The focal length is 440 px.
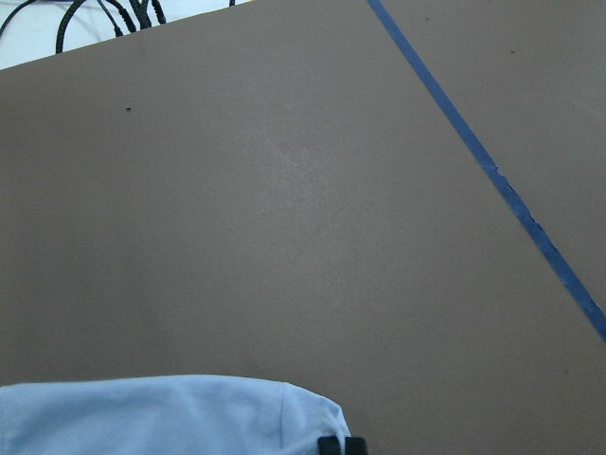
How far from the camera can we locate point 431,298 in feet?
0.833

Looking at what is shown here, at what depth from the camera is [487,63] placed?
0.338 metres

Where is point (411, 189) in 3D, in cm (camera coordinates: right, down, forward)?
(7.0, -2.4, 28.8)

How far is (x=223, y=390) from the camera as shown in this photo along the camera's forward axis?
227 mm

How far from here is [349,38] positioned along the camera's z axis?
0.352 metres

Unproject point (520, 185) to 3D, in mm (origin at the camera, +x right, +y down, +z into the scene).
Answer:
(142, -27, 288)

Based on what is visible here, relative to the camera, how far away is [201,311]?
0.251 meters

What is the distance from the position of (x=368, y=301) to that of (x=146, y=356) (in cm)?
12.8

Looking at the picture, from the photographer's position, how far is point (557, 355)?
0.238 meters

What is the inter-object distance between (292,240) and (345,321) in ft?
0.195

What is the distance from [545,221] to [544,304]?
0.184ft

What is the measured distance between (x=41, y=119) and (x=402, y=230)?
0.267 metres

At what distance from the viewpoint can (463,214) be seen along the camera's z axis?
0.279m

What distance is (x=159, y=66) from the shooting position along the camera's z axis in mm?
339

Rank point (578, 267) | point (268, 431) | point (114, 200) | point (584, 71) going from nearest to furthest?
point (268, 431) → point (578, 267) → point (114, 200) → point (584, 71)

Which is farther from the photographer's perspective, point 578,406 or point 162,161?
point 162,161

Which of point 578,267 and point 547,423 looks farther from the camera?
point 578,267

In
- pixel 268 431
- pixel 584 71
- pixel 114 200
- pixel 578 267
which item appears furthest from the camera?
pixel 584 71

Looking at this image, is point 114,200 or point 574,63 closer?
point 114,200

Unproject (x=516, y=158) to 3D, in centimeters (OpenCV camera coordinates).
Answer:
(14.4, -4.6, 29.8)

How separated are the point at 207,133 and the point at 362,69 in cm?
12.8

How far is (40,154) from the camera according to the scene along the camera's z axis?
0.302 meters

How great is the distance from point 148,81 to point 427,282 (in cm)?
25.0
